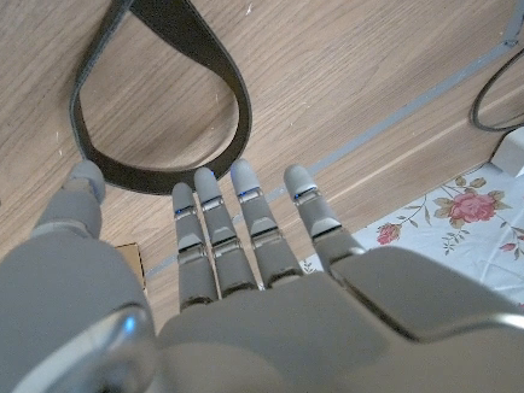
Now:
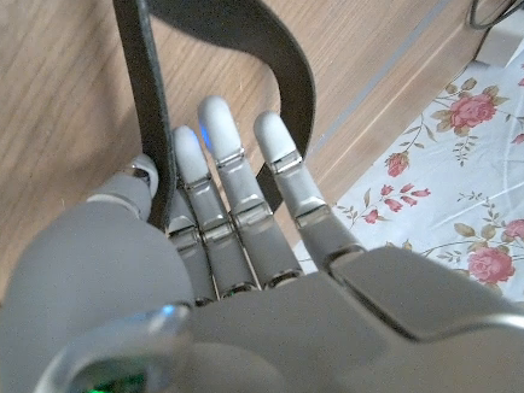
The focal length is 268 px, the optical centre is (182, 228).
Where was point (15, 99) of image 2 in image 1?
[37, 47]
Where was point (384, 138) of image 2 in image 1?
[380, 203]
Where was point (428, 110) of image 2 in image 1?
[432, 194]
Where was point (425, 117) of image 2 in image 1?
[428, 199]
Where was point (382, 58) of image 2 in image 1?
[368, 122]
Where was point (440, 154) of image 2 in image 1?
[429, 237]
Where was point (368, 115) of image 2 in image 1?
[357, 172]
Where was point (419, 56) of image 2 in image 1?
[414, 134]
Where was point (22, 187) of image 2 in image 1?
[30, 110]
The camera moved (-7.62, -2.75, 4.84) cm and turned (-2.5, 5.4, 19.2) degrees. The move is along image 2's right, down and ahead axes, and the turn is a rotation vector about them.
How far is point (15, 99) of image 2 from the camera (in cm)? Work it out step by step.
In image 1: (37, 47)
Lens distortion: small, but non-square pixels can throw off triangulation
Estimated depth: about 12.7 cm
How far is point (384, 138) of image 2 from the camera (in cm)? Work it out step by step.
In image 1: (380, 203)
Lens distortion: small, but non-square pixels can throw off triangulation
Estimated depth: about 47.2 cm
